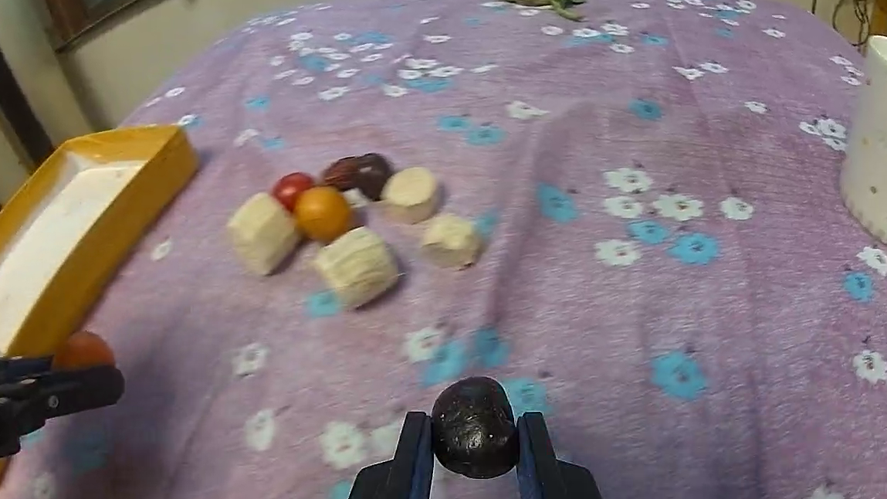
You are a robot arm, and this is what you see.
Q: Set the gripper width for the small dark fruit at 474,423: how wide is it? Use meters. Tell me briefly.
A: Approximately 0.020 m.
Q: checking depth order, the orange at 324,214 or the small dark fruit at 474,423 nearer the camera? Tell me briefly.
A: It's the small dark fruit.
